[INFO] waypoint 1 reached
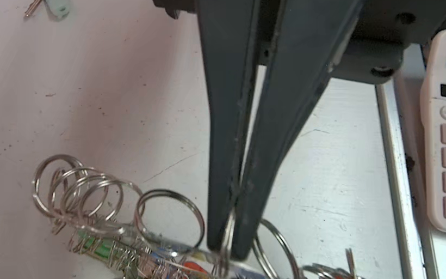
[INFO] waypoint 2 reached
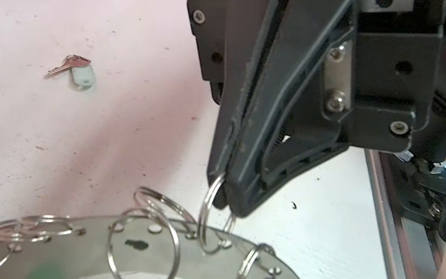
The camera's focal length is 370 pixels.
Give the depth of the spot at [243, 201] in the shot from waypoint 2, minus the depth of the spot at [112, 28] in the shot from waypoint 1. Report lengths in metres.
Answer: -0.235 meters
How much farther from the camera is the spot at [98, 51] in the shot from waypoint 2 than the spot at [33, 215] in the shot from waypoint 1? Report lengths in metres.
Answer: 0.121 meters
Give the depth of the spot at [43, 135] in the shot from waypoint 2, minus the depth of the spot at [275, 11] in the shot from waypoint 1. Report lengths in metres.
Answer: 0.188 meters
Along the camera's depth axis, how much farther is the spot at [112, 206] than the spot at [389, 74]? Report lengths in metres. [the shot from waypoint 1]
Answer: around 0.146 meters
